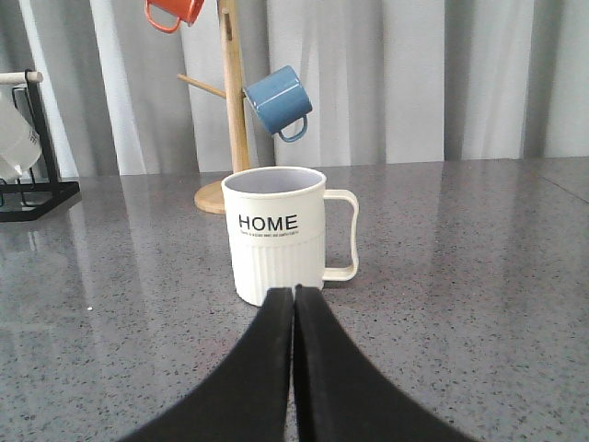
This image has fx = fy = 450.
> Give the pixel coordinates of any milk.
no milk in view
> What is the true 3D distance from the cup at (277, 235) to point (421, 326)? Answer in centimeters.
12.4 centimetres
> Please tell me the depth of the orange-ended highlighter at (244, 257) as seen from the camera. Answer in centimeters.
not visible
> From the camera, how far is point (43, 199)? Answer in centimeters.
64.5 centimetres
